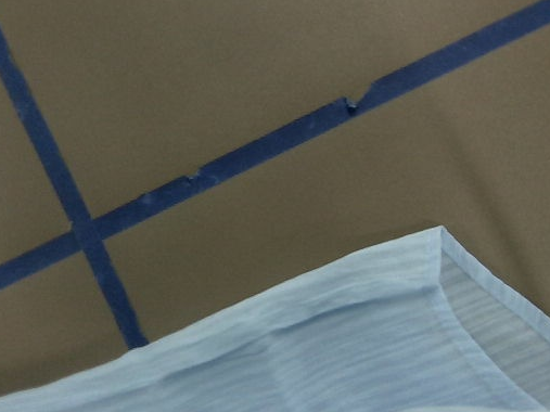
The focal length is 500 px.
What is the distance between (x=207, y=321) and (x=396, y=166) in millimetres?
100

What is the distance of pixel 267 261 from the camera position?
206 mm

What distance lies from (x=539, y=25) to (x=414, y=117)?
5.8 cm

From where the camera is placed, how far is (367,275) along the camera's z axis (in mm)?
197

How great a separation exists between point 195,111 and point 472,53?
11.3cm

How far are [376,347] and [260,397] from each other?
5.2cm

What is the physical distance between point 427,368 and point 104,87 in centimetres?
17.6

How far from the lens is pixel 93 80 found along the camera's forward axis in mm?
217

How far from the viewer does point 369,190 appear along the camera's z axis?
0.199 meters

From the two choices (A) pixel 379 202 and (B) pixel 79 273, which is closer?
(A) pixel 379 202

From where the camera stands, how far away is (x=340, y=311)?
20.0cm

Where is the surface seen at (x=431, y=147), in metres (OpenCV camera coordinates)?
(0.062, -0.023, 0.195)

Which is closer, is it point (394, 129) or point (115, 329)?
point (394, 129)

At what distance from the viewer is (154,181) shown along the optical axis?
0.214m

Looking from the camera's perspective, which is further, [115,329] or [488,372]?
[115,329]

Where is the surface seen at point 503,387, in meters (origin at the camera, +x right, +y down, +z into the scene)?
(0.090, 0.072, 0.193)

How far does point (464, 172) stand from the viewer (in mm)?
194

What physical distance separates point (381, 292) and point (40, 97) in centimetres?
16.5

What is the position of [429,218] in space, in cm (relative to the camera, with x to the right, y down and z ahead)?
(6.1, 0.5, 19.6)

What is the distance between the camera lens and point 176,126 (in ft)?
0.694

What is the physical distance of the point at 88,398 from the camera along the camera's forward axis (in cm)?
21.9
